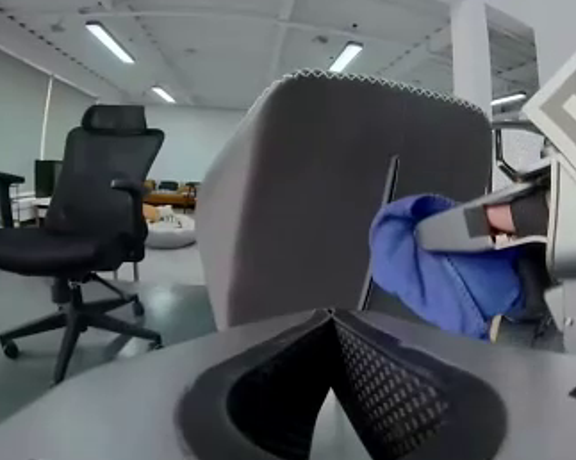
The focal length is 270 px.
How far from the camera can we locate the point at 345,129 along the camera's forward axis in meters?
0.26

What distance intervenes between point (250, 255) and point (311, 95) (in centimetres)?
18.9

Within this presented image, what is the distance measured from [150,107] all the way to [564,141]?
6039 mm

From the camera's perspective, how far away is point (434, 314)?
0.21m

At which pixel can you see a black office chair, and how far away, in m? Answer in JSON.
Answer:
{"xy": [88, 209], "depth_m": 1.081}

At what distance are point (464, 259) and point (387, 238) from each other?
0.219 feet

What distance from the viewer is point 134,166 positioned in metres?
1.17

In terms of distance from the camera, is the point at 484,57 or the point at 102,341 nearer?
the point at 102,341

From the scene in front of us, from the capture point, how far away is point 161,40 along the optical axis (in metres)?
3.63

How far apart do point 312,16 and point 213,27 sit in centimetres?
151.2

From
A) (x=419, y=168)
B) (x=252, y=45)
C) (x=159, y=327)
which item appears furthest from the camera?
(x=252, y=45)

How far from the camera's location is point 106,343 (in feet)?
3.29

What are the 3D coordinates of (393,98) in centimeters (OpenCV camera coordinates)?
(11.1, -13.8, 24.8)

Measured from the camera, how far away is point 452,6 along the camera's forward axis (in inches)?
60.02

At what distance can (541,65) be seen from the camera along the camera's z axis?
1508 mm

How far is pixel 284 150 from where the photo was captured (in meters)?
0.26

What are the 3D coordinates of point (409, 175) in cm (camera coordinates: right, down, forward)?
(14.3, -6.2, 29.2)

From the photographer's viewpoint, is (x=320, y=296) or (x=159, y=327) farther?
(x=159, y=327)
